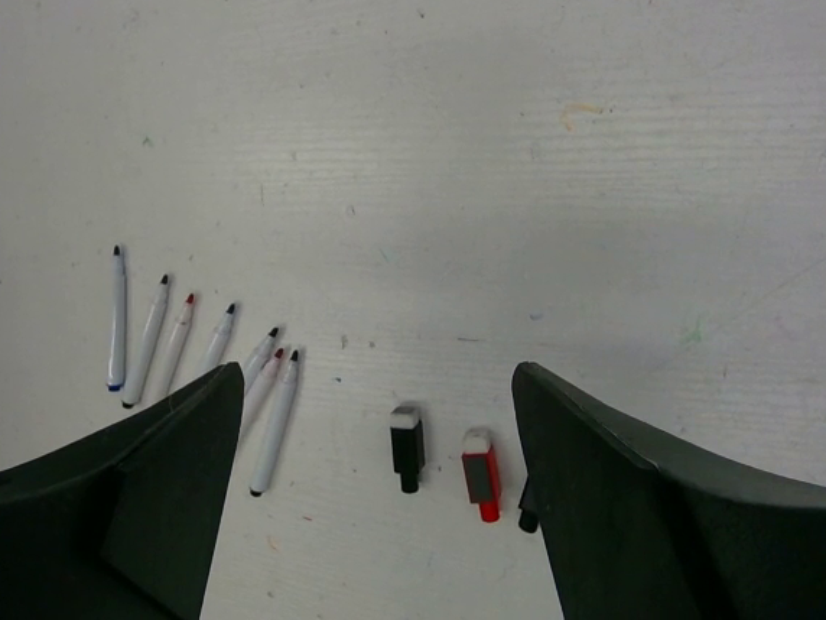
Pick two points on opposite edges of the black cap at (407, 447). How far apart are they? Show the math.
Physical size ≈ 4.3 cm
Opposite edges: (405, 405), (410, 493)
Size in pixels = √((410 − 405)² + (493 − 405)²) = 88 px
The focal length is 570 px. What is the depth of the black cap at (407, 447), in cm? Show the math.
Depth = focal length × physical size ÷ size in pixels = 570 × 4.3 ÷ 88 = 27.9 cm
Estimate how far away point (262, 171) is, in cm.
29.0
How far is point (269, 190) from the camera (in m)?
0.289
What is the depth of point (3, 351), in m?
0.382
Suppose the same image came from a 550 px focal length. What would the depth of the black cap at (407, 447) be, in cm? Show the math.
Depth = focal length × physical size ÷ size in pixels = 550 × 4.3 ÷ 88 = 26.9 cm
